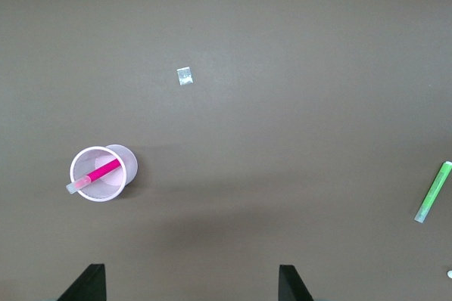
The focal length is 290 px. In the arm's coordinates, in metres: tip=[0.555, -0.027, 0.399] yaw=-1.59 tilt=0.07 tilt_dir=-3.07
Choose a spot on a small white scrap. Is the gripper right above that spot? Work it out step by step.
Small white scrap: pixel (185, 77)
Spot straight below the gripper: (205, 160)
Offset right in the image ≈ -0.034 m
Offset up in the image ≈ 0.155 m
Image right, in the arm's axes = (cos(yaw), sin(yaw)) = (cos(-1.59), sin(-1.59)) = (-0.019, -1.000)
Image up, in the arm's axes = (-sin(yaw), cos(yaw)) = (1.000, -0.019)
Move = offset right * image right + offset up * image up = -0.034 * (-0.019, -1.000) + 0.155 * (1.000, -0.019) = (0.156, 0.031) m
Target = tip + move = (0.555, -0.027) + (0.156, 0.031) = (0.711, 0.004) m
Length of the move = sqrt(0.156^2 + 0.031^2) = 0.159 m
Lined up (within 0.02 m)? 0.159 >= 0.02, so no
